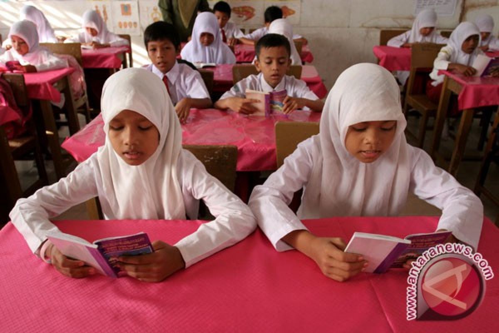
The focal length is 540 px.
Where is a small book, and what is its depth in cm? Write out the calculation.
Location: (102, 250)
Edges: (47, 237), (151, 251)
Size in pixels = √((151 - 47)² + (251 - 237)²) = 105 px
True size ≈ 21.6 cm
Depth = focal length · true size / size in pixels = 540 · 21.6 / 105 = 111.1 cm
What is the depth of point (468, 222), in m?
1.296
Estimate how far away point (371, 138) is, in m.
1.351
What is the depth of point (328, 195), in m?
1.538
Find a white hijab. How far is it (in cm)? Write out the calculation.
Location: (344, 168)
Edges: (349, 214), (371, 63)
Size in pixels = √((371 - 349)² + (214 - 63)²) = 153 px
True size ≈ 42.6 cm
Depth = focal length · true size / size in pixels = 540 · 42.6 / 153 = 150.4 cm
